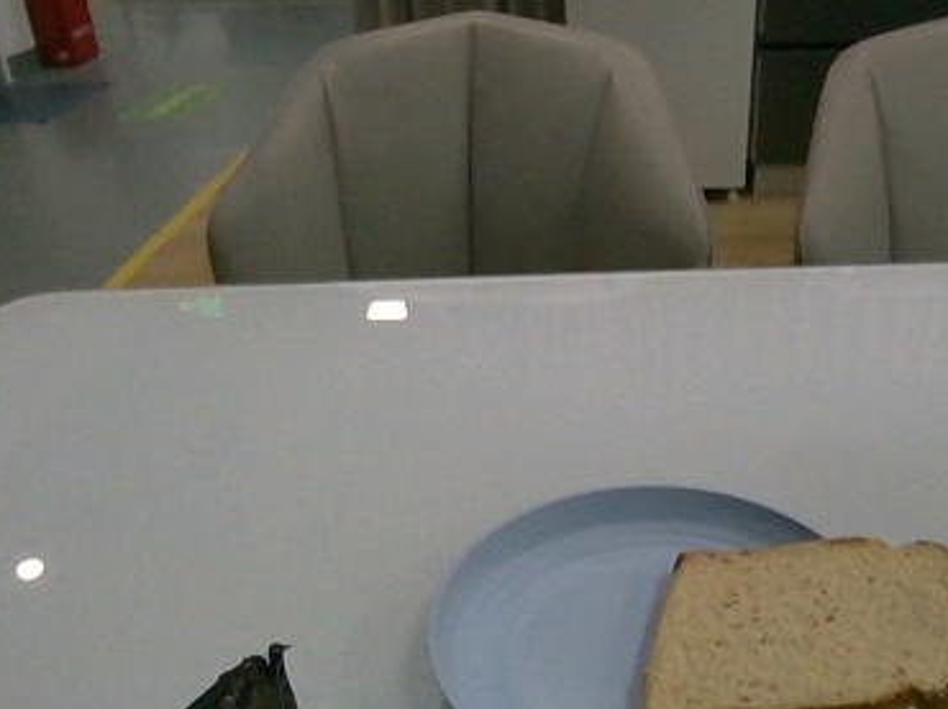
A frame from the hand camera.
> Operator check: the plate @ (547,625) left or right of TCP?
The answer is left.
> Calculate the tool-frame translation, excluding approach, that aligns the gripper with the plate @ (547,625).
Move 0.026 m to the left and 0.254 m down.
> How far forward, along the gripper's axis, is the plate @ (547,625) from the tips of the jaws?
0.293 m in the pointing direction.
